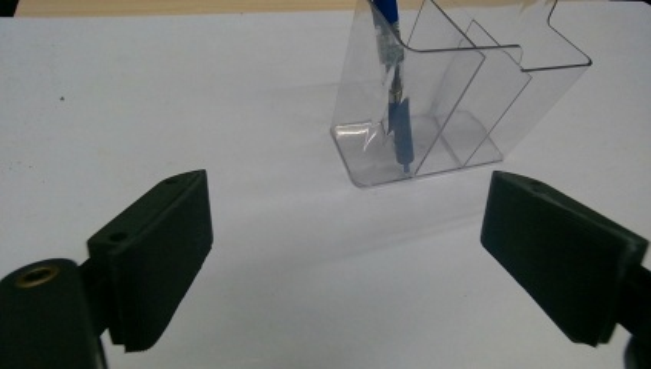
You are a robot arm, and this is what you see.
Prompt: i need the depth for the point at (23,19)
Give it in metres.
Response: 0.273 metres.

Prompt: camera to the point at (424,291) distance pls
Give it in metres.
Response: 0.186 metres.

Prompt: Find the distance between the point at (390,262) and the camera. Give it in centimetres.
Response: 19.3 centimetres.

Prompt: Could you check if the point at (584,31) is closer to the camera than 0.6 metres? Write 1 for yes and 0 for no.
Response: 1

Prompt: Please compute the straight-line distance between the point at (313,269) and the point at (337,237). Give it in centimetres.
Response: 2.4 centimetres.

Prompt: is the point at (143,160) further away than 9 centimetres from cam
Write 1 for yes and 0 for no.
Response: 1

